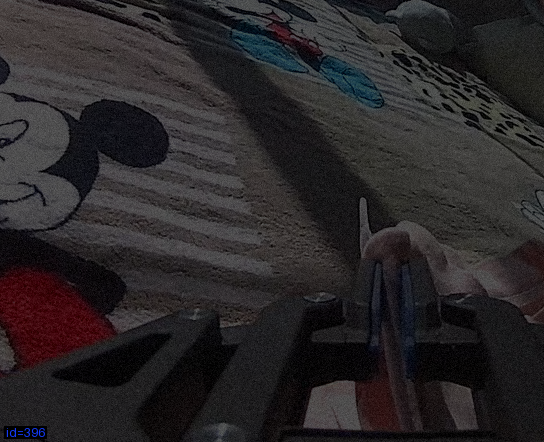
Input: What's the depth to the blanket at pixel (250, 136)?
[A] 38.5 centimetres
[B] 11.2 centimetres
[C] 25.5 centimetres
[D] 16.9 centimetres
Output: [A] 38.5 centimetres
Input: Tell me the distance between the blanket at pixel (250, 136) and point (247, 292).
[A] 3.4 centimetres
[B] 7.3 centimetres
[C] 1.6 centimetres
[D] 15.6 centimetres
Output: [D] 15.6 centimetres
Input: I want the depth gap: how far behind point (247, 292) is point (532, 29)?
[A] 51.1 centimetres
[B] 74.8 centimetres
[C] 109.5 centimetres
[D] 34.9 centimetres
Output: [B] 74.8 centimetres
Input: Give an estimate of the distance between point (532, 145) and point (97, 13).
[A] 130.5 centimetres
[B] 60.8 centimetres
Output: [B] 60.8 centimetres
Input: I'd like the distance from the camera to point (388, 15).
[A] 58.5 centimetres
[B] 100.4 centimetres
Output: [B] 100.4 centimetres
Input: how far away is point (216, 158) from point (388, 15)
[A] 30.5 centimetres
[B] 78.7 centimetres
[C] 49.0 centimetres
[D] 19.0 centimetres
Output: [B] 78.7 centimetres
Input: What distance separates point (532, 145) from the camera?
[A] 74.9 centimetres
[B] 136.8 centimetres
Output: [A] 74.9 centimetres
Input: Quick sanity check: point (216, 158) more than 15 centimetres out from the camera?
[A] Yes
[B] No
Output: [A] Yes
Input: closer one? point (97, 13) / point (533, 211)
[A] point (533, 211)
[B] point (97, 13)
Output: [B] point (97, 13)
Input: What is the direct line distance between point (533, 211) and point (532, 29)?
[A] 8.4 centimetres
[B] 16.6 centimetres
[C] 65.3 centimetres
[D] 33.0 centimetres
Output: [C] 65.3 centimetres
